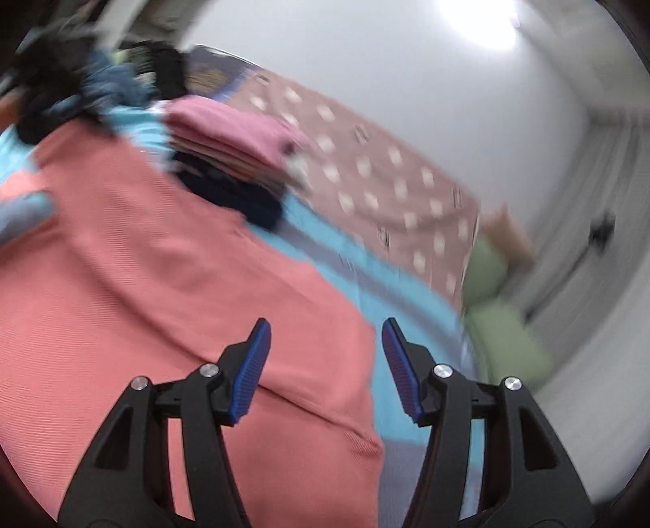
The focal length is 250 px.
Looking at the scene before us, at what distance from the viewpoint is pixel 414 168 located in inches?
44.18

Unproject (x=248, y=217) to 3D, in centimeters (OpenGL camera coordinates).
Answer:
(-11.3, 6.2, -35.7)

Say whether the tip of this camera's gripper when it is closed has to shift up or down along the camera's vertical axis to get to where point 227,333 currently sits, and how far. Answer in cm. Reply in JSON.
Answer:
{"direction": "down", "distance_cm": 2.4}

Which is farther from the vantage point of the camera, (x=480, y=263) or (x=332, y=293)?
(x=480, y=263)

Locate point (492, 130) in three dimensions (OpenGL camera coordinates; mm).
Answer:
(970, 745, -1064)

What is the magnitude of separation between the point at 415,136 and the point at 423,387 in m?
1.342

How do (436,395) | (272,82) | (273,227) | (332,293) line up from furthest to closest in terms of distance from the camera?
1. (272,82)
2. (273,227)
3. (332,293)
4. (436,395)

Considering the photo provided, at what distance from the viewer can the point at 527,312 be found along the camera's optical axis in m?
0.995

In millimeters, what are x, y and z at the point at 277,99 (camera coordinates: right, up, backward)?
(-230, 772, -1011)

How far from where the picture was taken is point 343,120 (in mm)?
1073

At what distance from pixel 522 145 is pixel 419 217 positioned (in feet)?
3.088

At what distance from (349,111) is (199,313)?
1.217 m

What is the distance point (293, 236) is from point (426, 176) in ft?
3.213

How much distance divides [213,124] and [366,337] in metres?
0.327

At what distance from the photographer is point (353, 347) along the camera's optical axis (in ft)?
0.880

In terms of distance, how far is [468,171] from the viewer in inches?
46.04

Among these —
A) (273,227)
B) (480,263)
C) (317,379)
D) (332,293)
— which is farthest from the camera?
(480,263)

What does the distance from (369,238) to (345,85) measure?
2.791 ft

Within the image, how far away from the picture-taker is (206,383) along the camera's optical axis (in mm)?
64

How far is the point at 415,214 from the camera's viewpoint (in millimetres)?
1058

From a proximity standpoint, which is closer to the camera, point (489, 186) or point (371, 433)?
point (371, 433)

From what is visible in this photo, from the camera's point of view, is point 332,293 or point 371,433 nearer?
point 371,433

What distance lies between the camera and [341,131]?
41.83 inches

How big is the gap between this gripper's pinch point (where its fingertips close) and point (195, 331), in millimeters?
111

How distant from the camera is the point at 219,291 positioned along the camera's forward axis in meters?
0.218

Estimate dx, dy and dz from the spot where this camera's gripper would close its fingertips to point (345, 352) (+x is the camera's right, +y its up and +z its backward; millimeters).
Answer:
(21, -63, -126)

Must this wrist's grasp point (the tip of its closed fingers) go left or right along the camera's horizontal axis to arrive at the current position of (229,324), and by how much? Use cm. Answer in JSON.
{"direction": "left", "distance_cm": 8.2}
